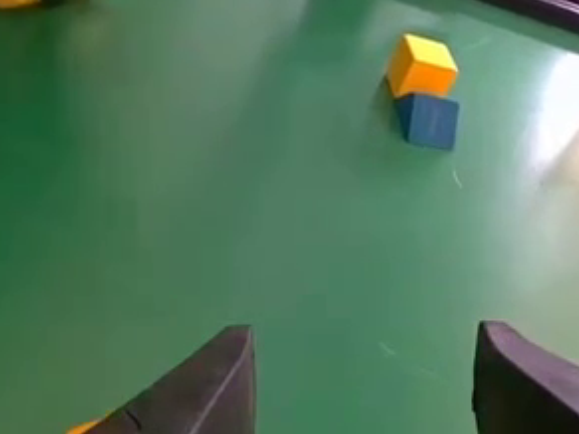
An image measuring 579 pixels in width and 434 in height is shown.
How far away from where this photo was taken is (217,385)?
8.0 cm

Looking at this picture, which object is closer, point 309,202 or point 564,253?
point 309,202

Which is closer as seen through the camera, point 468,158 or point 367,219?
point 367,219

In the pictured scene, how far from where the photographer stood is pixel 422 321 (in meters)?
0.268

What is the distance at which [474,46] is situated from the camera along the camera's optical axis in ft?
1.617

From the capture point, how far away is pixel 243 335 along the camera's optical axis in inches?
3.96

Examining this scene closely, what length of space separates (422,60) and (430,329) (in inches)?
6.85

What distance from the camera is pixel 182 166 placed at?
0.290m

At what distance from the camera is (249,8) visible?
42.0cm

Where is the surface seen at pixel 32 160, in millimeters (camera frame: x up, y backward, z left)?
(23, -265, 104)

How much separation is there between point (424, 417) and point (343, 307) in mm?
53

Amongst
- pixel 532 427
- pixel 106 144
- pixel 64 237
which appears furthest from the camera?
pixel 106 144

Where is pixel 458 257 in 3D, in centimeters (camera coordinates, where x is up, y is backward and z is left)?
(-2.0, -30.5, -8.1)

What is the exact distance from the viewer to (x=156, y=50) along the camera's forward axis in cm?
35.2

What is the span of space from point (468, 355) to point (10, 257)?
0.588 ft

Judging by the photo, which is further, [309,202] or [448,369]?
[309,202]

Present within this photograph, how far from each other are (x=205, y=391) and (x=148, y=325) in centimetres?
15.3

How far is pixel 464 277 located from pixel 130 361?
6.26 inches

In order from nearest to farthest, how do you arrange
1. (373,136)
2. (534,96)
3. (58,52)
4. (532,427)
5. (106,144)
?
(532,427) < (106,144) < (58,52) < (373,136) < (534,96)

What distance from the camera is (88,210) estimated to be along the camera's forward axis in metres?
0.255

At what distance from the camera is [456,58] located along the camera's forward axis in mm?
467

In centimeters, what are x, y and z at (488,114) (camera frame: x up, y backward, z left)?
(6.7, -42.2, -13.1)

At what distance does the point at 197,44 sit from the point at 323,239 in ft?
0.496
